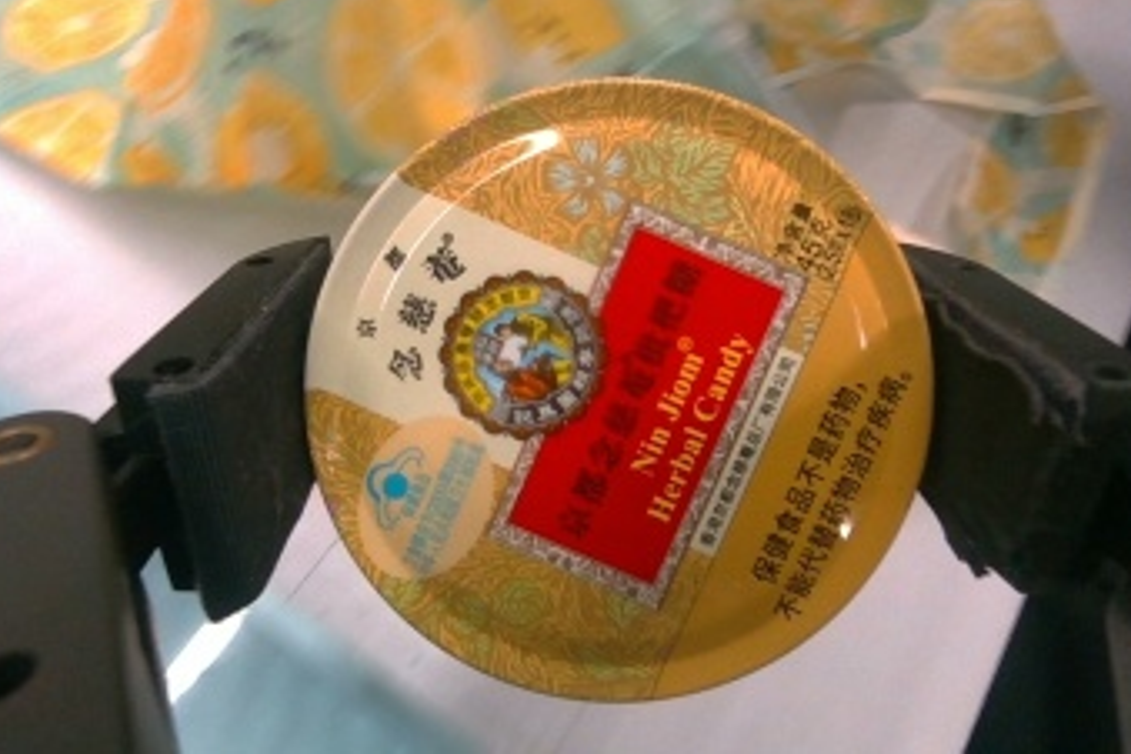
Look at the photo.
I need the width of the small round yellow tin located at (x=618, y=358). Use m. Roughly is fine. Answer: approx. 0.06m
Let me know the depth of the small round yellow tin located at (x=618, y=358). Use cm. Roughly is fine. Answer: approx. 7cm
